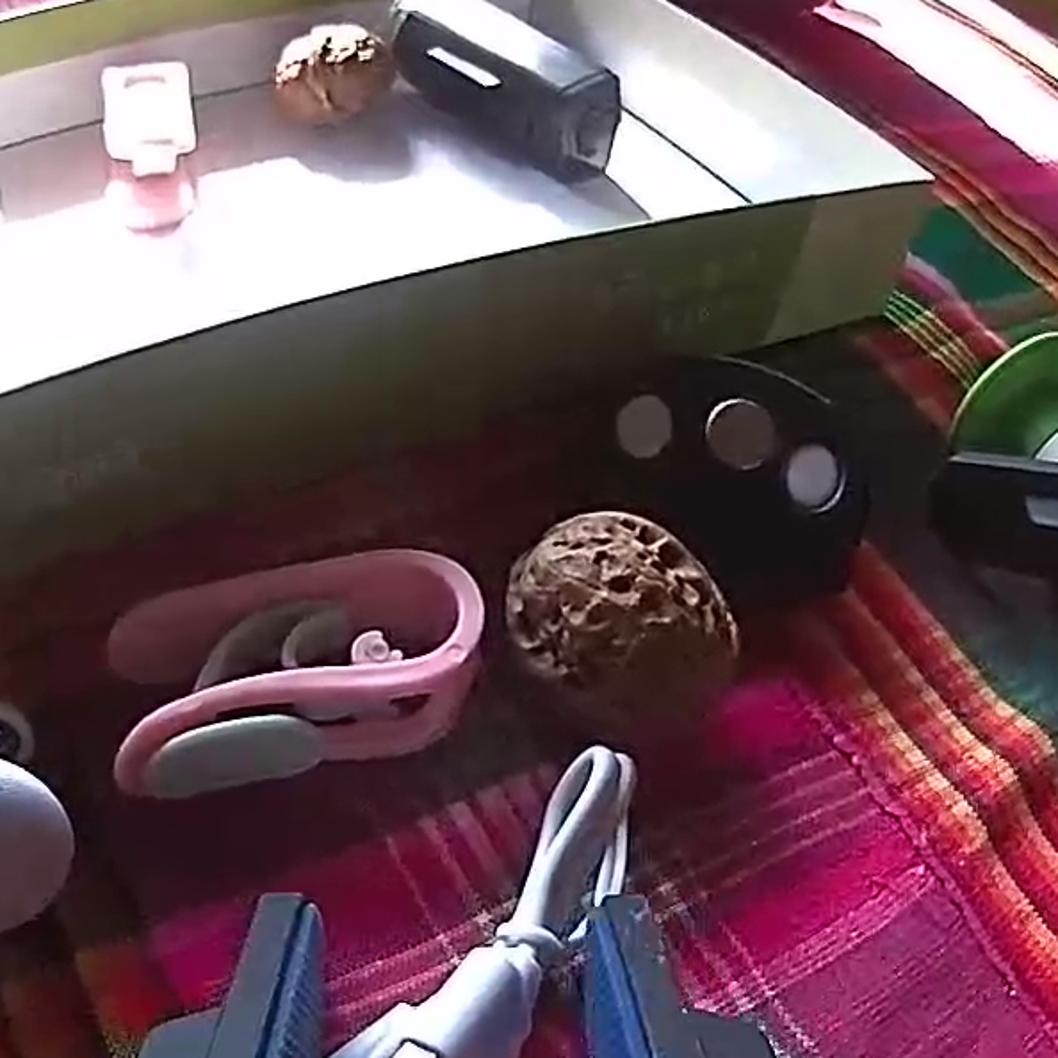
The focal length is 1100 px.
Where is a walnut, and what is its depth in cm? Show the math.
Location: (618, 626)
Endpoints: (534, 545), (704, 715)
Size in the image = sqrt((704 - 534)^2 + (715 - 545)^2) = 240 px
Physical size ≈ 3.0 cm
Distance from the camera = focal length * physical size / size in the image = 1100 * 3.0 / 240 = 13.8 cm
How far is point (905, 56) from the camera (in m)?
0.328
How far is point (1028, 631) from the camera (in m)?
0.168
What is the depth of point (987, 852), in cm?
14.1
